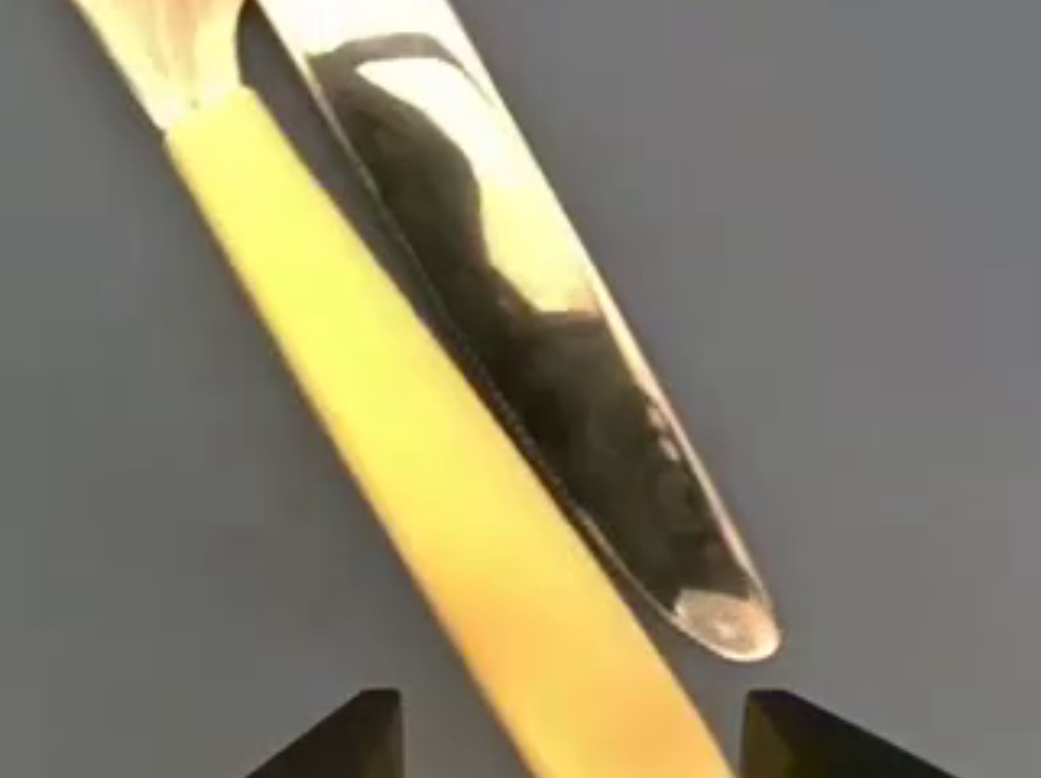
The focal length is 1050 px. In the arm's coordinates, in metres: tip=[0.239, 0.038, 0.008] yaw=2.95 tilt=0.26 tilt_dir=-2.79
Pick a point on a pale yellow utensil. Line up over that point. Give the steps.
Pale yellow utensil: pixel (465, 572)
Where the gripper would land: (547, 704)
Error right in the image ≈ -0.008 m
Error up in the image ≈ 0.015 m
Image right, in the arm's axes = (cos(yaw), sin(yaw)) = (cos(2.95), sin(2.95)) = (-0.982, 0.190)
Image up, in the arm's axes = (-sin(yaw), cos(yaw)) = (-0.190, -0.982)
Move = error right * image right + error up * image up = -0.008 * (-0.982, 0.190) + 0.015 * (-0.190, -0.982) = (0.005, -0.016) m
New position = tip + move = (0.239, 0.038) + (0.005, -0.016) = (0.244, 0.022) m
Distance to move = sqrt(0.005^2 + (-0.016)^2) = 0.017 m
Lined up to begin with (within 0.02 m)? 0.017 < 0.02, so yes
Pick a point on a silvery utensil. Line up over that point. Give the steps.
Silvery utensil: pixel (530, 358)
Where the gripper would land: (547, 704)
Error right in the image ≈ 0.001 m
Error up in the image ≈ 0.038 m
Image right, in the arm's axes = (cos(yaw), sin(yaw)) = (cos(2.95), sin(2.95)) = (-0.982, 0.190)
Image up, in the arm's axes = (-sin(yaw), cos(yaw)) = (-0.190, -0.982)
Move = error right * image right + error up * image up = 0.001 * (-0.982, 0.190) + 0.038 * (-0.190, -0.982) = (-0.008, -0.037) m
New position = tip + move = (0.239, 0.038) + (-0.008, -0.037) = (0.231, 0.001) m
Distance to move = sqrt((-0.008)^2 + (-0.037)^2) = 0.038 m
Lined up to begin with (within 0.02 m)? 0.038 >= 0.02, so no
